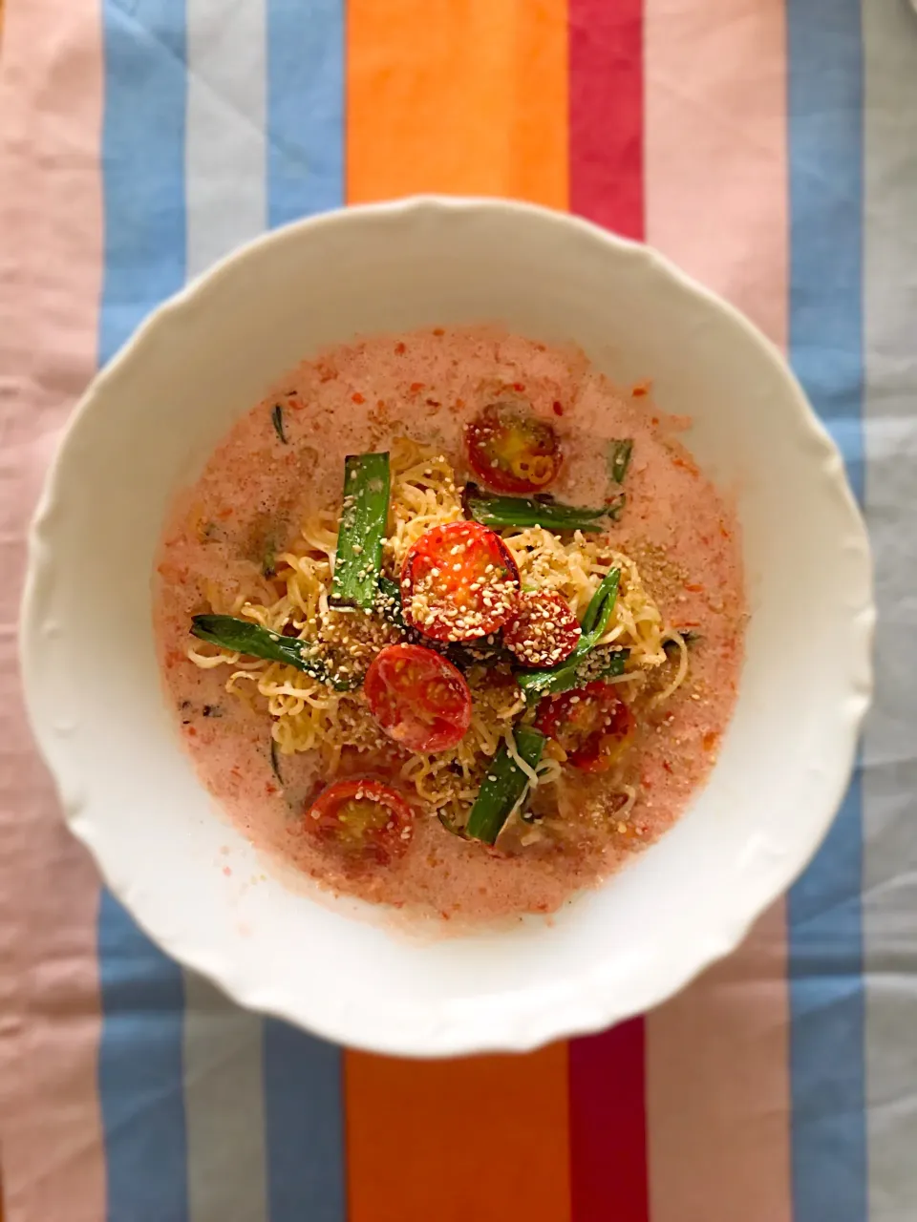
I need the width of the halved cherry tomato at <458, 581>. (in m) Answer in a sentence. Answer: The halved cherry tomato at <458, 581> is roughly 0.030 metres across.
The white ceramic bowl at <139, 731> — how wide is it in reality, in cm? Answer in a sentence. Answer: The white ceramic bowl at <139, 731> has a width of 21.5 centimetres.
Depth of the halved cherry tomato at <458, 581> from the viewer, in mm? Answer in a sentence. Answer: From the viewpoint of this photo, the halved cherry tomato at <458, 581> is 434 millimetres away.
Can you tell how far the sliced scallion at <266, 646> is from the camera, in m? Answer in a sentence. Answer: From the viewpoint of this photo, the sliced scallion at <266, 646> is 0.452 metres away.
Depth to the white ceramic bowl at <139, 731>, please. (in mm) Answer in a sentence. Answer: Relative to the camera, the white ceramic bowl at <139, 731> sits at a depth of 439 millimetres.
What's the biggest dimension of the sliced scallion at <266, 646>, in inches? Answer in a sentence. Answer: The longest measurement of the sliced scallion at <266, 646> is around 1.9 inches.
